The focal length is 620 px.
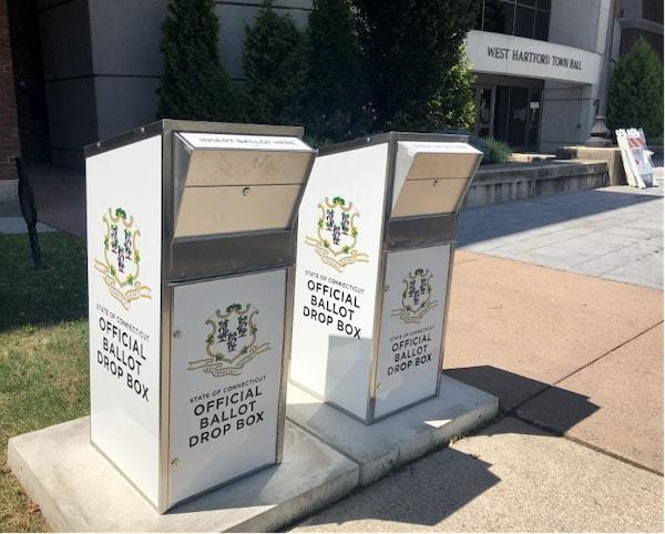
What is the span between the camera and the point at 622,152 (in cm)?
1599

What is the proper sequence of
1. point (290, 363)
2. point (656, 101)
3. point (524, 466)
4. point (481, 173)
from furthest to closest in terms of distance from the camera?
point (656, 101)
point (481, 173)
point (290, 363)
point (524, 466)

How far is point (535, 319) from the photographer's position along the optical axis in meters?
5.65

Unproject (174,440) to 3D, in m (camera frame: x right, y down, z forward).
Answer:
(-0.63, 0.69, 2.50)

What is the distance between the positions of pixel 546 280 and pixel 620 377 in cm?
267

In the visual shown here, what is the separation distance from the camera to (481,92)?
26000 mm

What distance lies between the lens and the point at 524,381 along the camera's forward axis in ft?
14.2

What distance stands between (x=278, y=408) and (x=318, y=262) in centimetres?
97

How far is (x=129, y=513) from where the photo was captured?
8.30ft

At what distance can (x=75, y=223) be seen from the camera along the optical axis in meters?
8.71

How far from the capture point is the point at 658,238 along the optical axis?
31.3 ft

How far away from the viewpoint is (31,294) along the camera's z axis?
18.2 feet

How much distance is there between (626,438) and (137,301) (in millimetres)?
2835

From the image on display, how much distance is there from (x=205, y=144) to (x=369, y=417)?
1867 millimetres

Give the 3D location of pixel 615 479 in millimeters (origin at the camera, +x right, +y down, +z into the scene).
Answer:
(1442, 1081, 3176)

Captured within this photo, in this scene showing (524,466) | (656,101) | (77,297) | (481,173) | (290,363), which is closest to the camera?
(524,466)

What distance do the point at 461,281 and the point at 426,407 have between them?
3.36 meters

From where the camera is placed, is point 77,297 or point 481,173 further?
point 481,173

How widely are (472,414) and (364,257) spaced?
1.18 m

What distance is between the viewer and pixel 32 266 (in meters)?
6.39

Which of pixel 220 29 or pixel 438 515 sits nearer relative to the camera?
pixel 438 515

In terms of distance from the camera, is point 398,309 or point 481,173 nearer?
point 398,309

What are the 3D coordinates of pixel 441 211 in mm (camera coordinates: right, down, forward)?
(590, -302, 3369)
